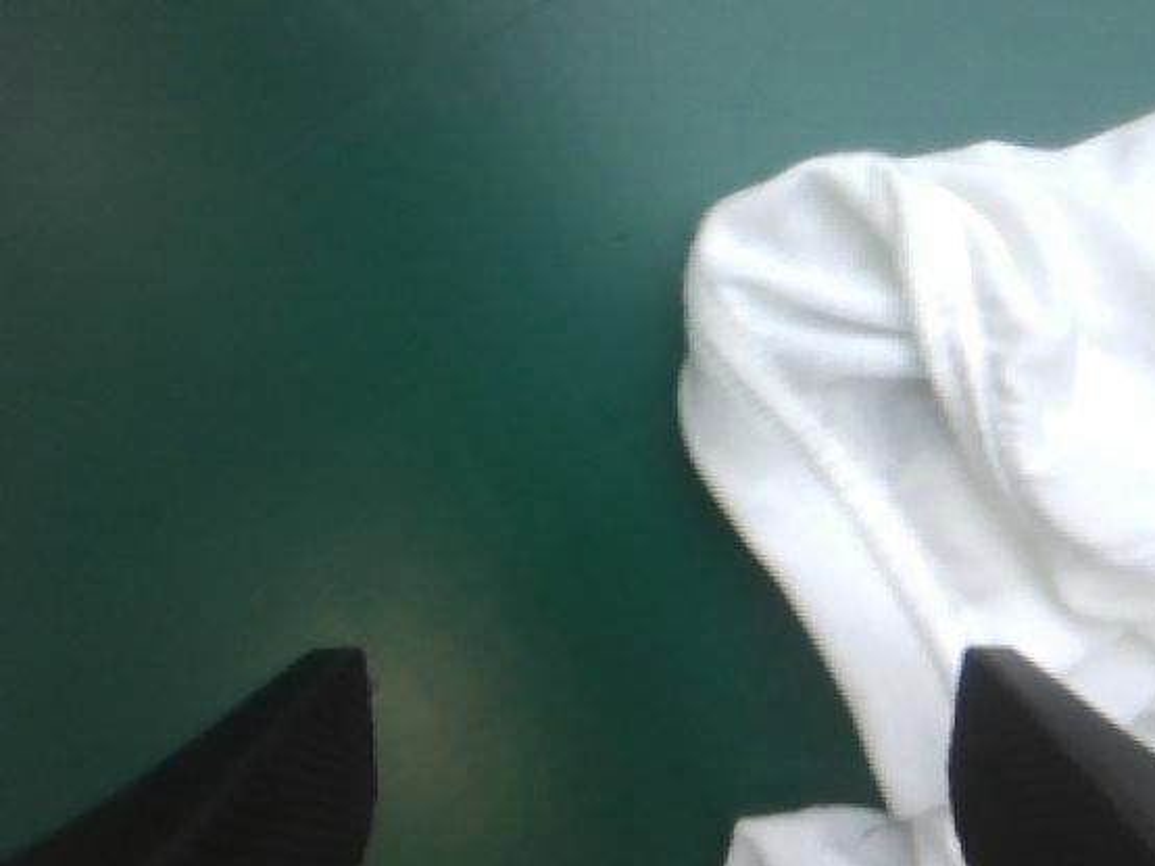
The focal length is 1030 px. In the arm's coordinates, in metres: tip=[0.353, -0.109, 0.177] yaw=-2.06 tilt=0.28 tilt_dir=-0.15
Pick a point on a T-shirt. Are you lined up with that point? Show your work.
T-shirt: at (1085, 376)
Going straight down, the gripper lands at: (708, 557)
Error right in the picture ≈ 0.072 m
Error up in the picture ≈ 0.036 m
Picture right, in the arm's axes = (cos(yaw), sin(yaw)) = (cos(-2.06), sin(-2.06)) = (-0.470, -0.883)
Picture up, in the arm's axes = (-sin(yaw), cos(yaw)) = (0.883, -0.470)
Move = error right × picture right + error up × picture up = 0.072 × (-0.470, -0.883) + 0.036 × (0.883, -0.470) = (-0.002, -0.080) m
New position = tip + move = (0.353, -0.109) + (-0.002, -0.080) = (0.351, -0.189) m
Length of the move = √((-0.002)² + (-0.080)²) = 0.080 m
Lined up (within 0.02 m)? 0.080 ≥ 0.02, so no
